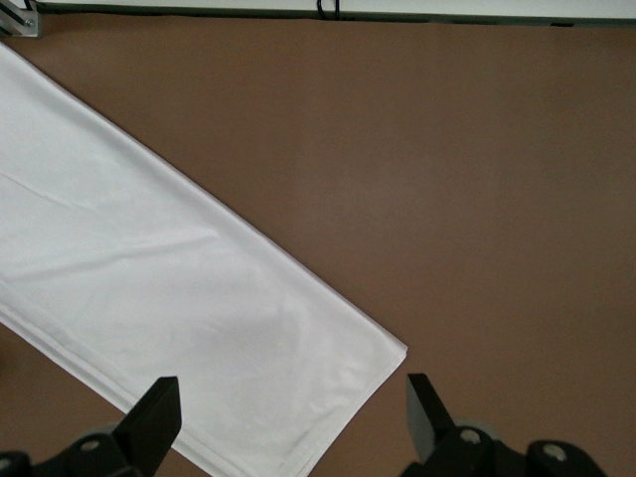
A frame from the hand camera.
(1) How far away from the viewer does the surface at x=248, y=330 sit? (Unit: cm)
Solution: 47.5cm.
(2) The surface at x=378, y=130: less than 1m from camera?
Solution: Yes.
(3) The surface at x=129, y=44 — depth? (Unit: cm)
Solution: 47.8cm.
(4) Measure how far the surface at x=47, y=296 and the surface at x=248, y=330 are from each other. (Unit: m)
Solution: 0.263m.
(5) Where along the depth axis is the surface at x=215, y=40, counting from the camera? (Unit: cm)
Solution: 47.7cm.
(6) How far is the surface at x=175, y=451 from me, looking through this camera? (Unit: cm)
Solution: 47.7cm.
